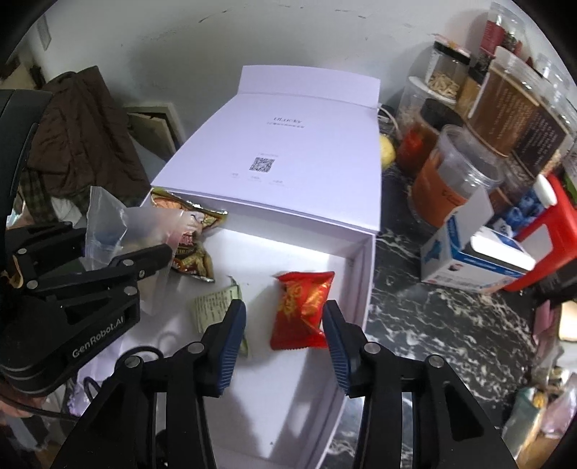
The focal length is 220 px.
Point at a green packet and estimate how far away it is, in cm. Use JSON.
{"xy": [209, 308], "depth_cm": 17.7}
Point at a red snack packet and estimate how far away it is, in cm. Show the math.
Pixel: (299, 313)
Edge pixels: (298, 348), (305, 272)
Apparent span = sqrt((305 - 298)^2 + (348 - 272)^2) = 76 px
Physical span: about 6.2 cm
Distance = focal length * physical span / apparent span = 220 * 6.2 / 76 = 17.9 cm
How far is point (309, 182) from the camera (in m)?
0.186
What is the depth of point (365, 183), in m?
0.185
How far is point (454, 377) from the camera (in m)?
0.051
